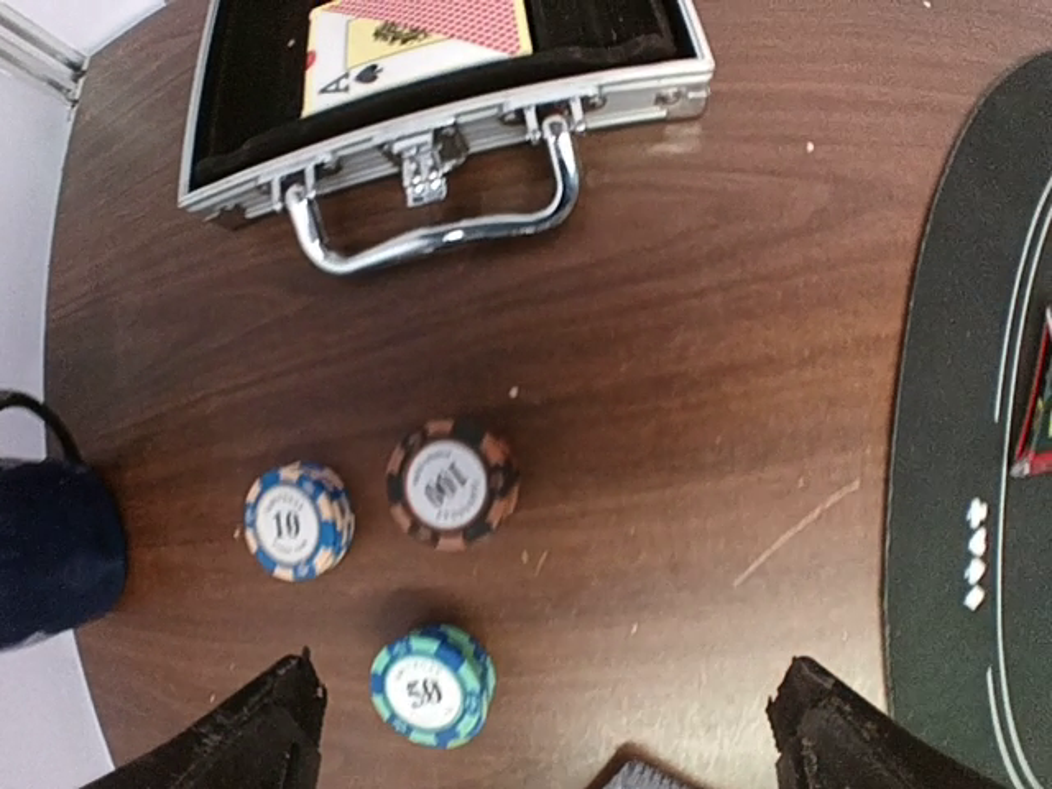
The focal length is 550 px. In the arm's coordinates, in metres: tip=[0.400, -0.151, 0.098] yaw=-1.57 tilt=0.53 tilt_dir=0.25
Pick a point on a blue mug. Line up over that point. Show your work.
Blue mug: at (63, 549)
Spot straight below the gripper: (582, 591)
Gap right in the picture ≈ -0.213 m
Gap up in the picture ≈ 0.000 m
Picture right, in the arm's axes = (cos(yaw), sin(yaw)) = (cos(-1.57), sin(-1.57)) = (0.001, -1.000)
Picture up, in the arm's axes = (-sin(yaw), cos(yaw)) = (1.000, 0.001)
Move = gap right * picture right + gap up * picture up = -0.213 * (0.001, -1.000) + 0.000 * (1.000, 0.001) = (0.000, 0.213) m
Target = tip + move = (0.400, -0.151) + (0.000, 0.213) = (0.400, 0.062) m
Distance to move = sqrt(0.000^2 + 0.213^2) = 0.213 m
Lined up to begin with (within 0.02 m)? 0.213 >= 0.02, so no
